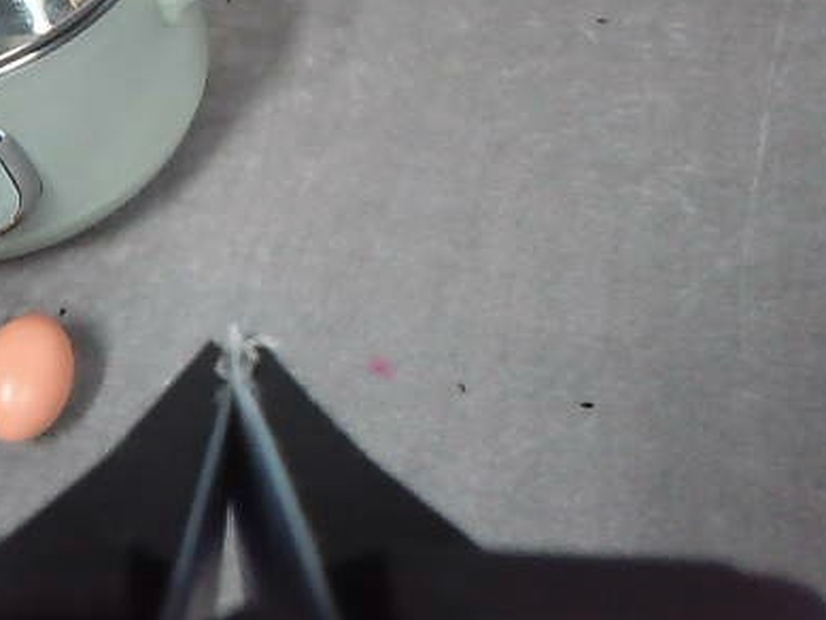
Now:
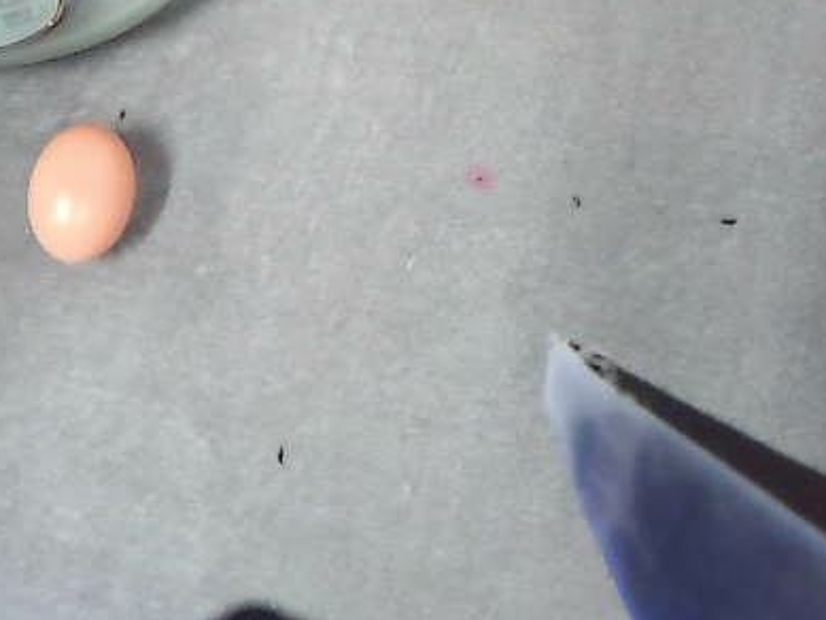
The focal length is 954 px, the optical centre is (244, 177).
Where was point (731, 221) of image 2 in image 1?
[589, 405]
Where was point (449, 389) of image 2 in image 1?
hidden
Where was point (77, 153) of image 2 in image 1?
[23, 341]
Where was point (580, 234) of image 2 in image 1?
[466, 416]
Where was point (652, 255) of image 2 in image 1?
[527, 434]
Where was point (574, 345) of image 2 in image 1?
[466, 514]
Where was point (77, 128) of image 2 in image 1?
[24, 319]
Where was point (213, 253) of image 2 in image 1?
hidden
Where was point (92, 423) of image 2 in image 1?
hidden
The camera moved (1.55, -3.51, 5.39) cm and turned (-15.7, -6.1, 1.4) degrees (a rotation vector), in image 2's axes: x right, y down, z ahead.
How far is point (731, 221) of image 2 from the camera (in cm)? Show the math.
In image 1: (589, 405)
Lens distortion: small
With the camera's turn undone = (589, 405) rotated by (15.7, 6.1, -1.4) degrees = (701, 133)
Disparity in y = 133 - 221 = -88 px
Pixels from centre = 133 - 177 = -44 px
Depth = (focal length * move down - pixels from centre * move ahead) / disparity = (954 * (-3.51) - (-44) * 5.39) / (-88) = (-3348.54 - (-237.16)) / (-88) = -3111.38 / (-88) = 35.4 cm
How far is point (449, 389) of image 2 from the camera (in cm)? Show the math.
In image 1: hidden, so can't triangulate
Estimated depth: about 34.9 cm
